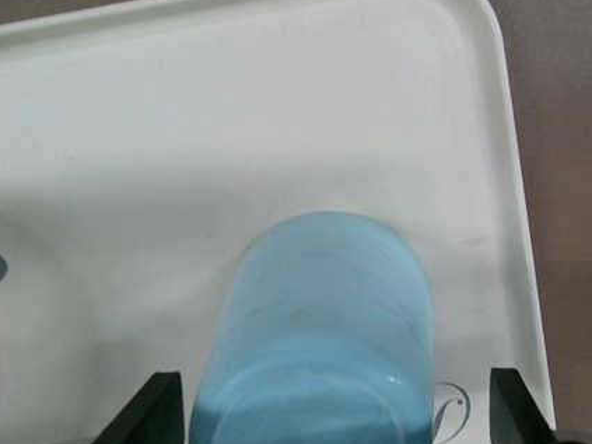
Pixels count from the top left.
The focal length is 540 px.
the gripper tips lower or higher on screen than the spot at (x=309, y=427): higher
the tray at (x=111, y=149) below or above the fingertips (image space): above
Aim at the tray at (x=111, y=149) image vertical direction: up
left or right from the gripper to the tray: left
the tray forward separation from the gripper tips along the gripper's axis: 31 millimeters
